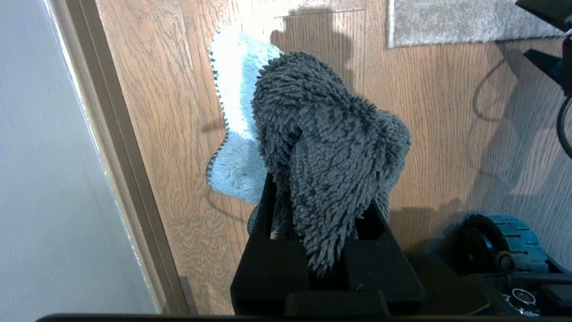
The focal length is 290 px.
How far does the surface at (541, 47) lie from the point of view of this shot in centimetres? Answer in JSON.
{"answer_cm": 43.6}
Ranking the surface at (174, 64) and the surface at (66, 100) by distance from the camera, which comes out farther? Answer in JSON.
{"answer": "surface at (174, 64)"}
what depth is the skirting strip near (124, 178) at
(in centimetres) Answer in JSON.
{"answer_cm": 48.9}
is the surface at (94, 165) more distant from the lens than the surface at (133, 133)
Answer in JSON.
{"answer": false}
what is distance of the surface at (506, 120) to the camera
(in centimetres) Answer in JSON.
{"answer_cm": 48.5}
distance from camera to the surface at (447, 118) in centimetres? Answer in JSON.
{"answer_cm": 48.7}
